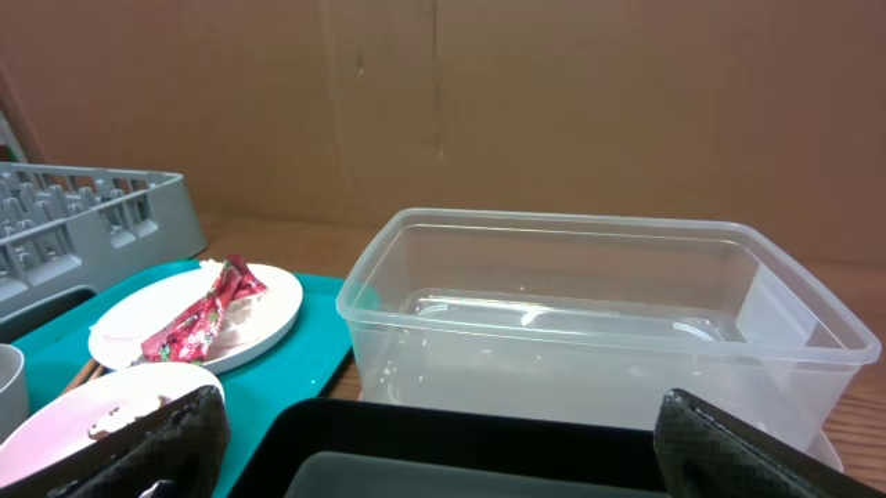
Along the direction of approach, how far does the teal tray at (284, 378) lie ahead of the tips in centimeters? -> 22.5 centimetres
Does the end effector need a leftward or rightward shift to align with the teal tray? -> left
